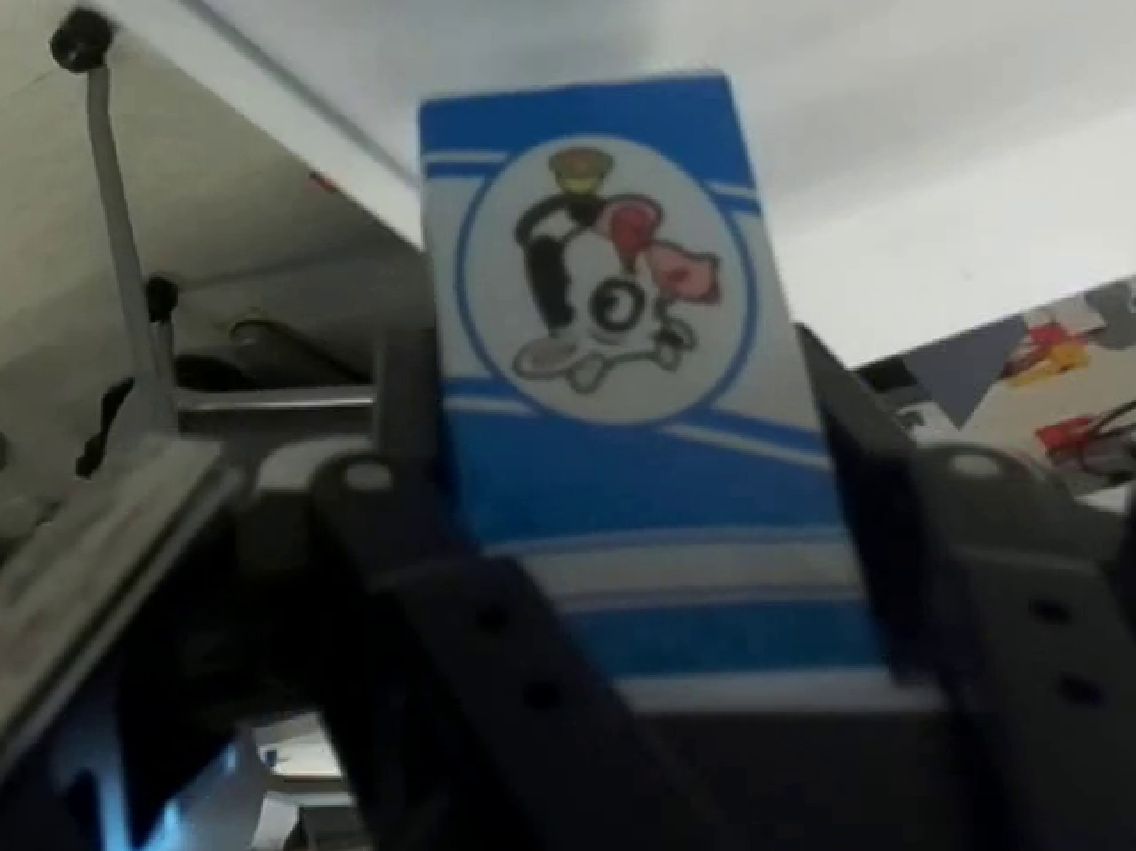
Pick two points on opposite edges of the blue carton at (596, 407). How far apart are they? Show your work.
True span ≈ 3.8 cm
Edge pixels: (446, 446), (801, 356)
Span in the image = sqrt((801 - 446)^2 + (446 - 356)^2) = 366 px
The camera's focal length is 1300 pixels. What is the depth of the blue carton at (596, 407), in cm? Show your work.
Depth = focal length * true span / span in the image = 1300 * 3.8 / 366 = 13.5 cm
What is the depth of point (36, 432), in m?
2.004
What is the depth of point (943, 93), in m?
0.200
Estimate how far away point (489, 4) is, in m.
0.179
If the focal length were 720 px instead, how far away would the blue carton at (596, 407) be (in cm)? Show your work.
Depth = focal length * true span / span in the image = 720 * 3.8 / 366 = 7.5 cm
